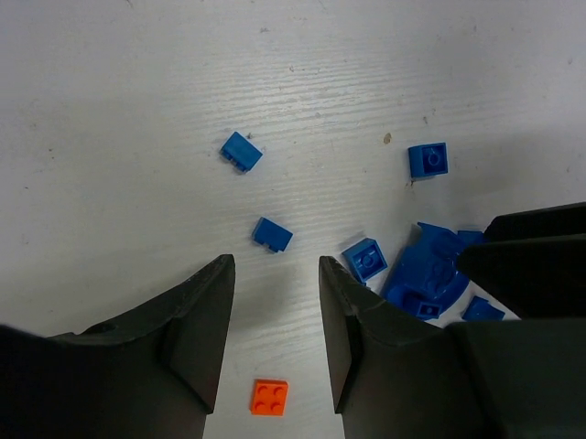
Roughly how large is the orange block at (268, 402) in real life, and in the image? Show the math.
Real size ≈ 1.7 cm
Edge pixels: (268, 415), (270, 380)
Apparent size = √((270 − 268)² + (415 − 380)²) = 35 px
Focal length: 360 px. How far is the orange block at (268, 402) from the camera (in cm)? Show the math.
Depth = focal length × real size ÷ apparent size = 360 × 1.7 ÷ 35 = 17.5 cm
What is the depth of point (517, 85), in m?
0.20
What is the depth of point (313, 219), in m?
0.17
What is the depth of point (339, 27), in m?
0.17
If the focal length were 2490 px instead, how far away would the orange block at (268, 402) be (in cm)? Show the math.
Depth = focal length × real size ÷ apparent size = 2490 × 1.7 ÷ 35 = 120.9 cm
